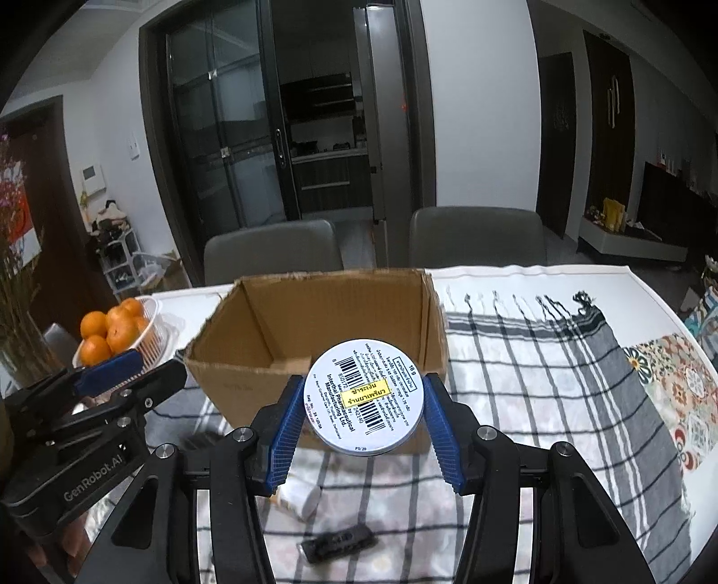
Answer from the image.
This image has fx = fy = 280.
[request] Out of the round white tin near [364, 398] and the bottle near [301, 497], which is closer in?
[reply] The round white tin, I think.
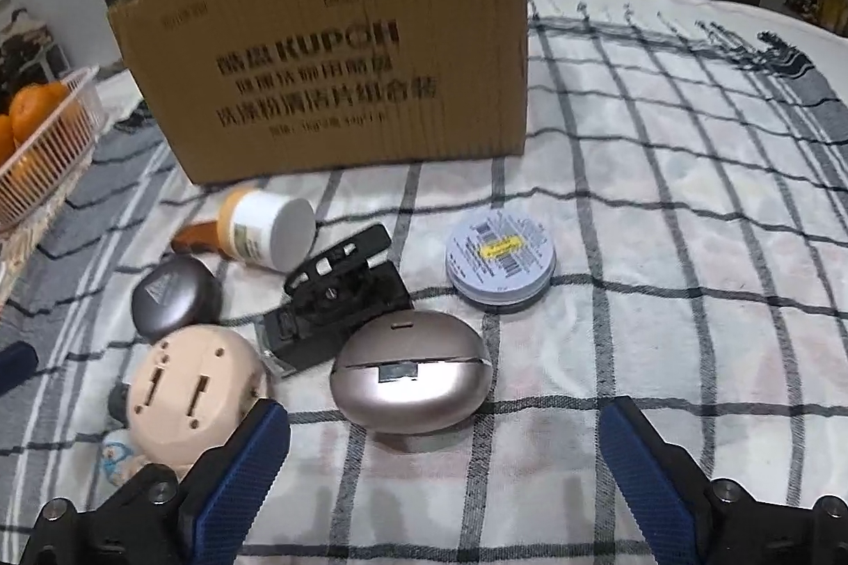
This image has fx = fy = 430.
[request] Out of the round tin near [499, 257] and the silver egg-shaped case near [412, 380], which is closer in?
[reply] The silver egg-shaped case, I think.
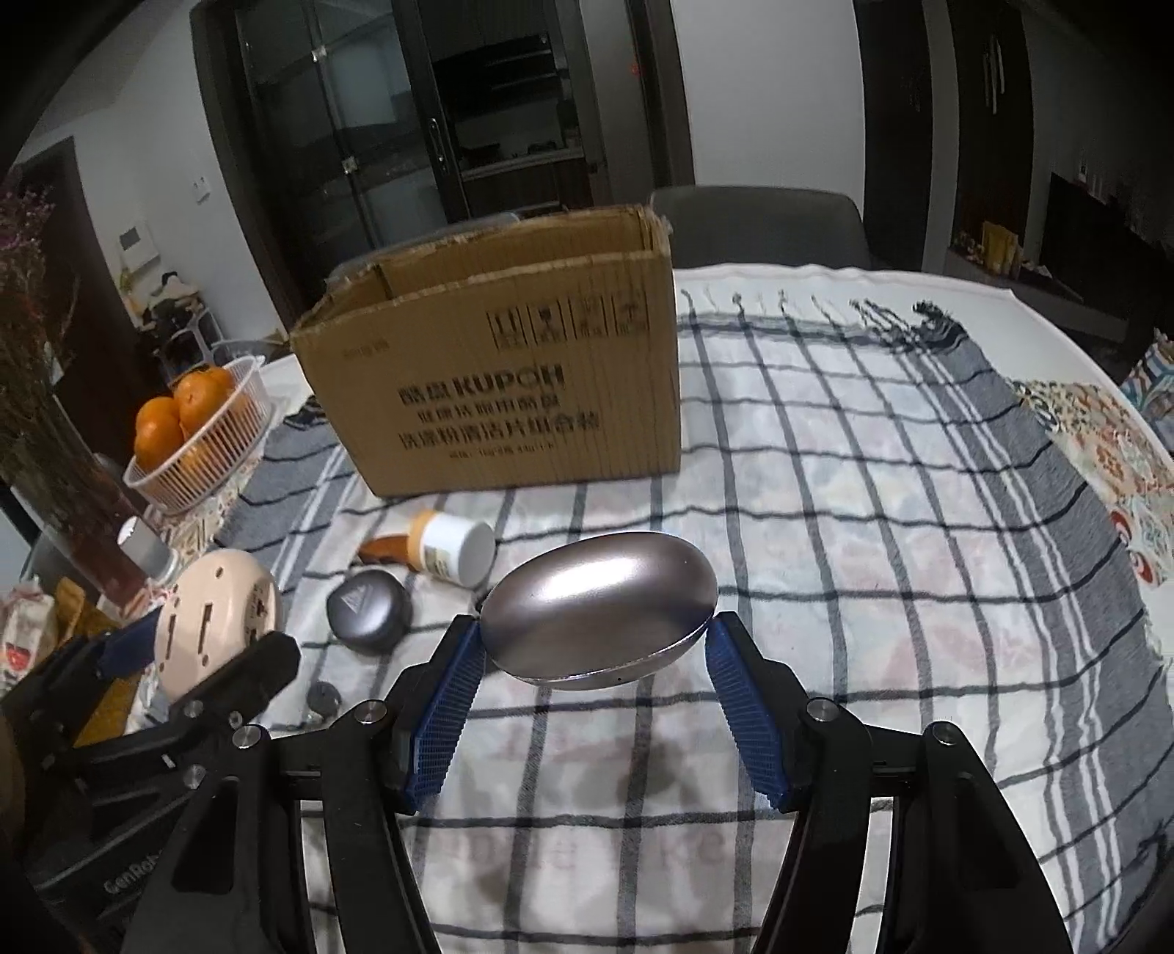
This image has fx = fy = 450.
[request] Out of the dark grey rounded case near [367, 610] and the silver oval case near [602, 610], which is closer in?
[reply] The silver oval case, I think.
